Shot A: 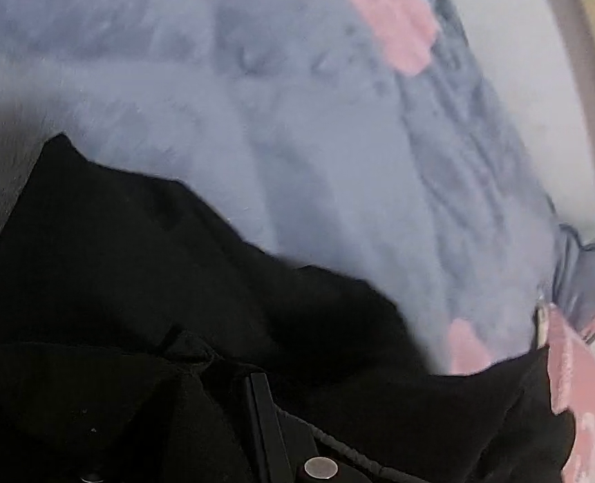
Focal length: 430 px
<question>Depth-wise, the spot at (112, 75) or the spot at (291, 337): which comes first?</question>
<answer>The spot at (112, 75) is the nearer one.</answer>
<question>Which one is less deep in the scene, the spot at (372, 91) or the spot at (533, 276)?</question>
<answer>Going with the spot at (372, 91).</answer>
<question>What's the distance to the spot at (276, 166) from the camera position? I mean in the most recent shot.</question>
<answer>It's roughly 211 mm from the lens.</answer>
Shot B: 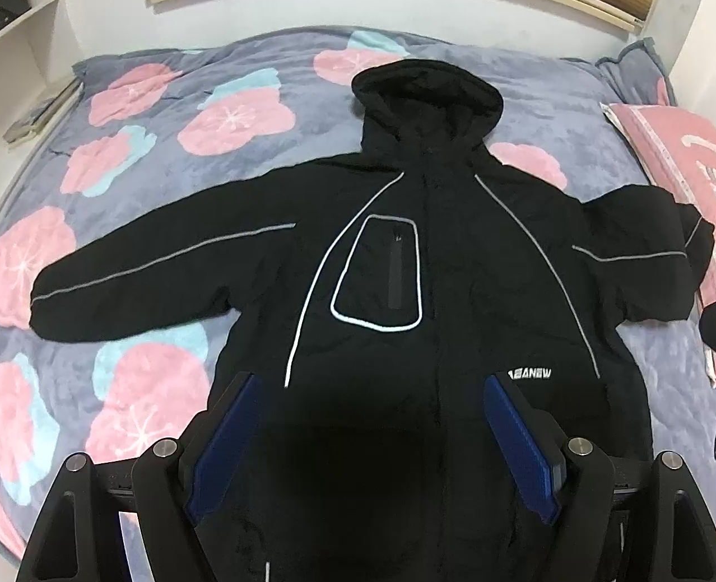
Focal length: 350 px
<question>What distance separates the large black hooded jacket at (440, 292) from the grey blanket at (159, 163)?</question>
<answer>About 540 mm.</answer>
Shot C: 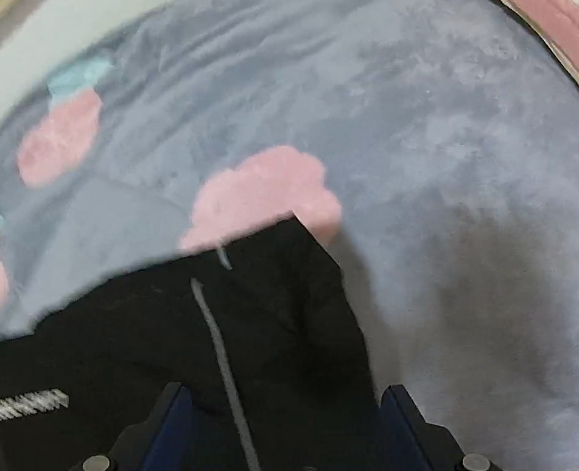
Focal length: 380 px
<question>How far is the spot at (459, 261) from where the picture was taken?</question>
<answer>Estimated at 257 mm.</answer>
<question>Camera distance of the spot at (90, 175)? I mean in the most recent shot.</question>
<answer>Depth: 479 mm.</answer>
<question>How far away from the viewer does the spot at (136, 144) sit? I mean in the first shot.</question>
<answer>148 mm from the camera.</answer>
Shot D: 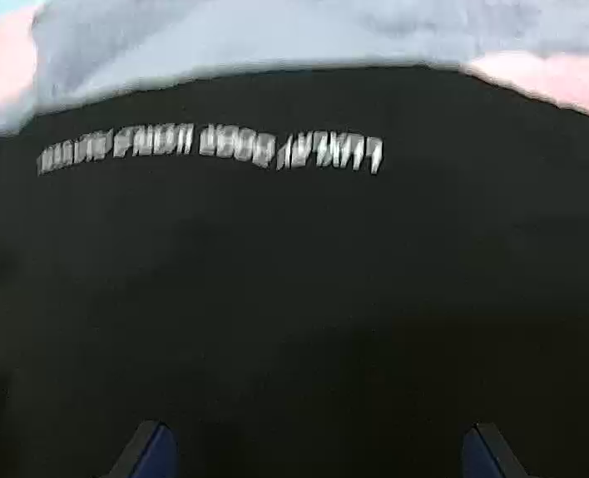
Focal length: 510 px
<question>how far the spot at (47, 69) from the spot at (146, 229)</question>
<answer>I get 317 mm.</answer>
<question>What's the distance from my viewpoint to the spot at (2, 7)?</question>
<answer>The camera is 539 mm from the spot at (2, 7).</answer>
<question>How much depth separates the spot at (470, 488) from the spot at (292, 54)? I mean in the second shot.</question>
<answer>It's 380 mm deeper.</answer>
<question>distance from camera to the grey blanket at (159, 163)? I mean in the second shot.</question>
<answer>The grey blanket at (159, 163) sits about 537 mm away.</answer>
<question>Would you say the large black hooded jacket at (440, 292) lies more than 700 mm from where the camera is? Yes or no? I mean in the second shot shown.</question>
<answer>No</answer>
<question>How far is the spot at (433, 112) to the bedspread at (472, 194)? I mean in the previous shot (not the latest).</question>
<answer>It's about 91 mm.</answer>
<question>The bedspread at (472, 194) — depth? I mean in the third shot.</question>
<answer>Its depth is about 274 mm.</answer>
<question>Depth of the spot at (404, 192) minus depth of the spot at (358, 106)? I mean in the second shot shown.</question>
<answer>Estimated -111 mm.</answer>
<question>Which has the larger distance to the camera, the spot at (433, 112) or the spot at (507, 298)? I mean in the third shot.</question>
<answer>I think the spot at (433, 112).</answer>
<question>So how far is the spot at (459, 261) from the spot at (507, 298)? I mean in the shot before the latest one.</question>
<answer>Roughly 45 mm.</answer>
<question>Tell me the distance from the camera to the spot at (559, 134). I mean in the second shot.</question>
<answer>Roughly 595 mm from the viewpoint.</answer>
